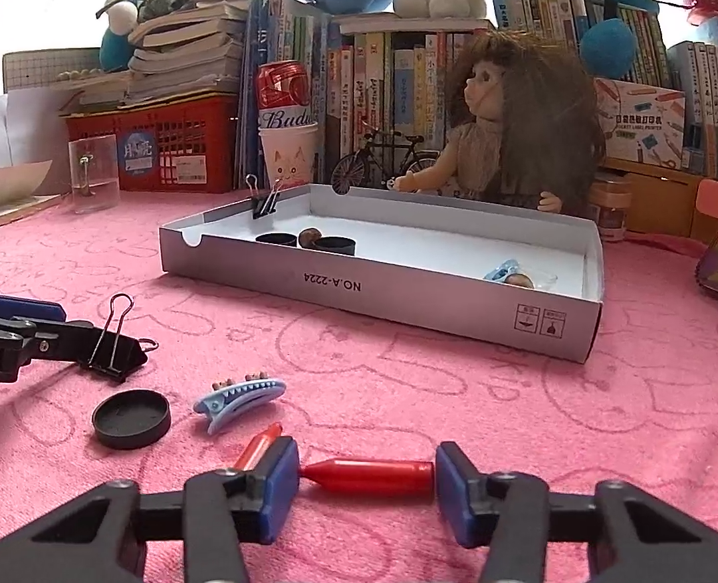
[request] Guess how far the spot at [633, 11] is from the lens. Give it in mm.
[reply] about 496 mm
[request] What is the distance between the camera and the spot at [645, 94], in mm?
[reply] about 480 mm
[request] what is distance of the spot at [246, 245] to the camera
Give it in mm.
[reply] about 312 mm
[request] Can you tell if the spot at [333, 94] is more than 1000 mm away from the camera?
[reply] nope
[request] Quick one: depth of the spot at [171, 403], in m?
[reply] about 0.202 m
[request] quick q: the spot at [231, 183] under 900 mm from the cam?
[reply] yep
